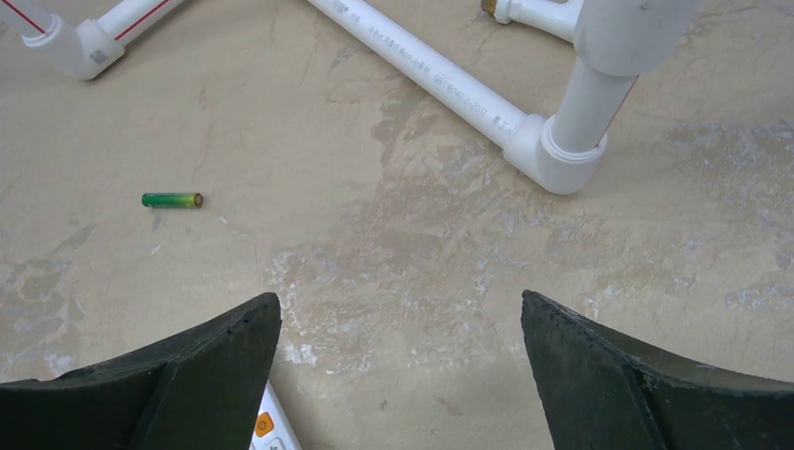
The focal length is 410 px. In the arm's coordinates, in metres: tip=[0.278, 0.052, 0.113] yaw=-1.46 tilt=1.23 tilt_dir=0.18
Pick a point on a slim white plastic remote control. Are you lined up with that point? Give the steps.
Slim white plastic remote control: pixel (272, 430)
Going straight down, the gripper lands at: (431, 340)
Gap right in the picture ≈ -0.082 m
Gap up in the picture ≈ -0.046 m
Picture right, in the arm's axes = (cos(yaw), sin(yaw)) = (cos(-1.46), sin(-1.46)) = (0.111, -0.994)
Picture up, in the arm's axes = (-sin(yaw), cos(yaw)) = (0.994, 0.111)
Move = gap right × picture right + gap up × picture up = -0.082 × (0.111, -0.994) + (-0.046) × (0.994, 0.111) = (-0.055, 0.076) m
Goal = tip + move = (0.278, 0.052) + (-0.055, 0.076) = (0.223, 0.128) m
Length of the move = √((-0.055)² + 0.076²) = 0.094 m
Lined up (within 0.02 m)? 0.094 ≥ 0.02, so no
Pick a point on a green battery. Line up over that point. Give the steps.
Green battery: pixel (155, 199)
Going straight down, the gripper lands at: (431, 340)
Gap right in the picture ≈ -0.195 m
Gap up in the picture ≈ 0.101 m
Picture right, in the arm's axes = (cos(yaw), sin(yaw)) = (cos(-1.46), sin(-1.46)) = (0.111, -0.994)
Picture up, in the arm's axes = (-sin(yaw), cos(yaw)) = (0.994, 0.111)
Move = gap right × picture right + gap up × picture up = -0.195 × (0.111, -0.994) + 0.101 × (0.994, 0.111) = (0.079, 0.205) m
Goal = tip + move = (0.278, 0.052) + (0.079, 0.205) = (0.357, 0.257) m
Length of the move = √(0.079² + 0.205²) = 0.220 m
Lined up already (within 0.02 m)? 0.220 ≥ 0.02, so no
